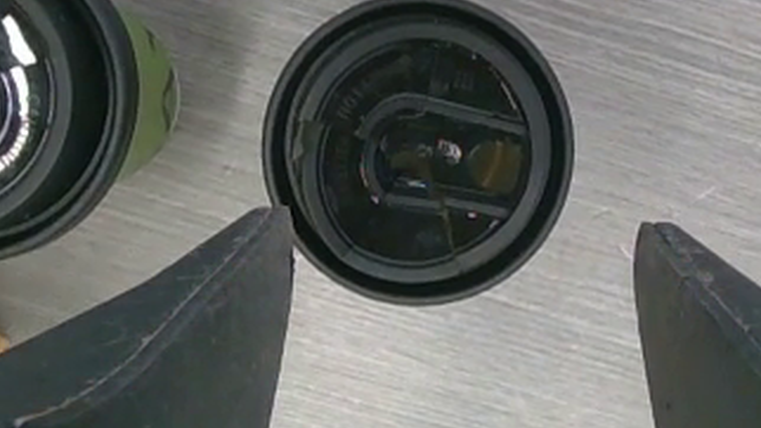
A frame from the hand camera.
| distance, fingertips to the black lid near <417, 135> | 11.2 centimetres |
